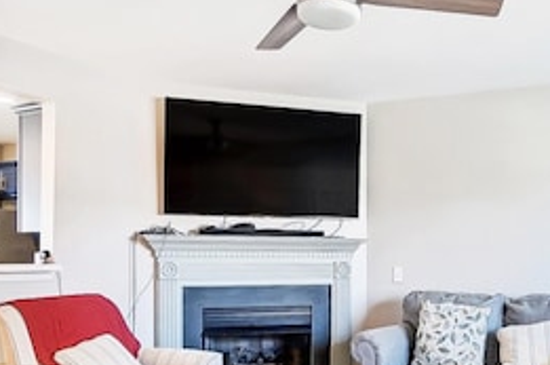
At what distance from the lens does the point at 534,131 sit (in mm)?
4197

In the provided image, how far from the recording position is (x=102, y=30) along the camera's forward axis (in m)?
3.68

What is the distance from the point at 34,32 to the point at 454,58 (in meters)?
2.32

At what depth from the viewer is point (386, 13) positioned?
3.18 meters

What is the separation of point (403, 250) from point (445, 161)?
739 millimetres

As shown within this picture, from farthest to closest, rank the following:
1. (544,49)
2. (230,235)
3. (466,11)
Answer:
1. (230,235)
2. (544,49)
3. (466,11)

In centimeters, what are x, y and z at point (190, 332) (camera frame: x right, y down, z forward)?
(-55, 104, 435)

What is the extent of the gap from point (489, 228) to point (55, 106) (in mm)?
2899

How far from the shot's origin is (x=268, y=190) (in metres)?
4.61

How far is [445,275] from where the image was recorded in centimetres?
445

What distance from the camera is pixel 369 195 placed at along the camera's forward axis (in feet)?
15.9

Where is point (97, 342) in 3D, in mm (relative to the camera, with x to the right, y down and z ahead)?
(-956, 907, 3621)

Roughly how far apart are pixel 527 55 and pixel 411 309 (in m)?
1.84

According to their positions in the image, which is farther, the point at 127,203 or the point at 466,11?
the point at 127,203

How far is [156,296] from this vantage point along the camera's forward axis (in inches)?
172

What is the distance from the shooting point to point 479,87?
4352mm

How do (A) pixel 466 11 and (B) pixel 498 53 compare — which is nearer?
(A) pixel 466 11

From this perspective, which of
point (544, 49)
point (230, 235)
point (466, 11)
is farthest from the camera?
point (230, 235)

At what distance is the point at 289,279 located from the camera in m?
4.52

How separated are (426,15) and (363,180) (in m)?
1.88

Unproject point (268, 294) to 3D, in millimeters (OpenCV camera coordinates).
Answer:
(-26, 802, 4451)

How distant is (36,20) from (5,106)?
228 cm

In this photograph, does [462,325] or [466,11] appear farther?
[462,325]
